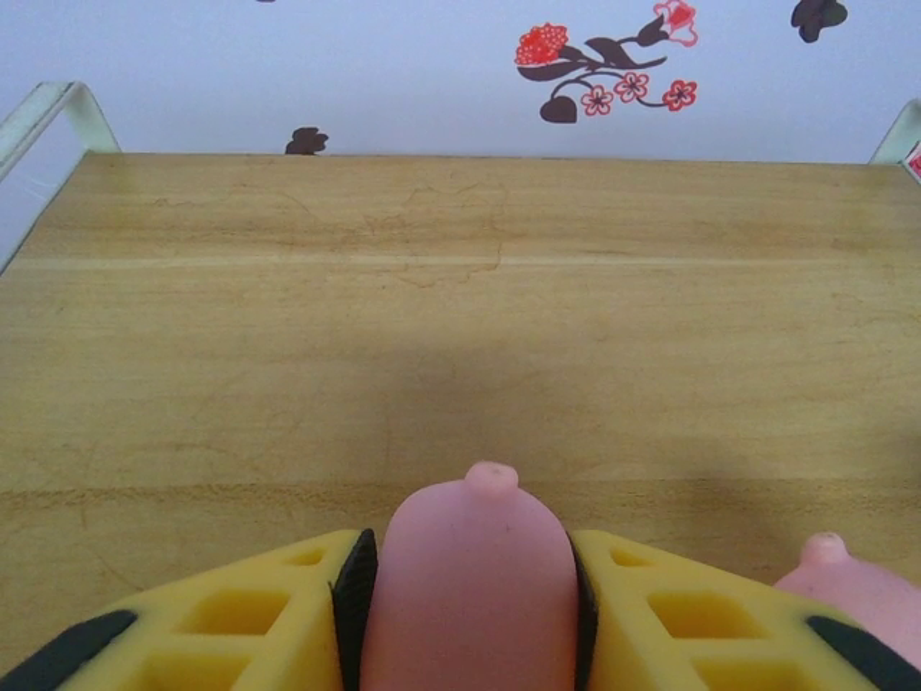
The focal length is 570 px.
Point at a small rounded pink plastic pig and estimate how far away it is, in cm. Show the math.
Pixel: (475, 605)
Endpoints: (377, 576), (576, 576)
Size in the image = 576 - 377 = 199 px
True size ~ 2.8 cm
Depth = focal length * true size / size in the image = 570 * 2.8 / 199 = 8.0 cm
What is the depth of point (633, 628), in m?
0.06
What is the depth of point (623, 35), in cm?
33.5
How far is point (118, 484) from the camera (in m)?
0.12
